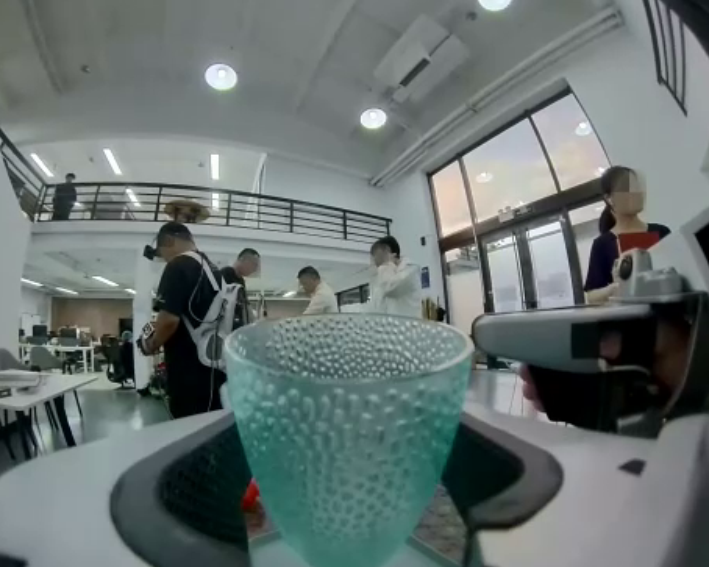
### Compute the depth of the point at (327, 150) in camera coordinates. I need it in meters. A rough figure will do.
Estimated at 5.23 m.

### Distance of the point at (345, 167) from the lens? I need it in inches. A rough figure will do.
Roughly 217 in from the viewpoint.

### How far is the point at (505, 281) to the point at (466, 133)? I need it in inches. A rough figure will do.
approx 118 in

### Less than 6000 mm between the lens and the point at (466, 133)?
yes

